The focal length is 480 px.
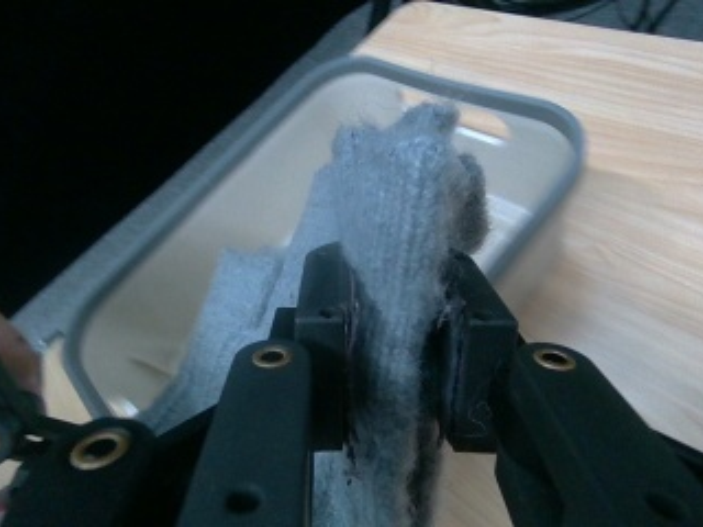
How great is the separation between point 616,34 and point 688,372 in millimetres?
274

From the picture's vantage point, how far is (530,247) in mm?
221

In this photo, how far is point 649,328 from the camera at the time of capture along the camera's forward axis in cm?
25.4

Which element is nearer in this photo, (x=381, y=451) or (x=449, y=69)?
(x=381, y=451)

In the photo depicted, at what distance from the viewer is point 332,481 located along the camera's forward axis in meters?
0.094

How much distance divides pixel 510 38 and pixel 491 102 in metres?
0.196

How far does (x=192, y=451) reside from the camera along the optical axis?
2.56 inches

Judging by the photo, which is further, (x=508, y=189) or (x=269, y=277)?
(x=508, y=189)

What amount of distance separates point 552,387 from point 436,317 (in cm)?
2.5

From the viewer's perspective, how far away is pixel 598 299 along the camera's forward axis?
0.271 meters

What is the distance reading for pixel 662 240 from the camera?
277mm

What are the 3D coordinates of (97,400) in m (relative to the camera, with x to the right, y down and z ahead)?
(-0.132, 0.071, 0.243)

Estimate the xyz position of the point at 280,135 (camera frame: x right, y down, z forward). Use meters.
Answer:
(-0.049, -0.089, 0.327)

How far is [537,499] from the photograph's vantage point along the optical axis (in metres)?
0.063

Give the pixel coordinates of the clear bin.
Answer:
(552, 141)

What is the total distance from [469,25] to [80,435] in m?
0.476

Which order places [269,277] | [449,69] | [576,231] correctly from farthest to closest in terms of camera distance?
[449,69] > [576,231] > [269,277]

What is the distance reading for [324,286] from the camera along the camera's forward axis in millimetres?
87
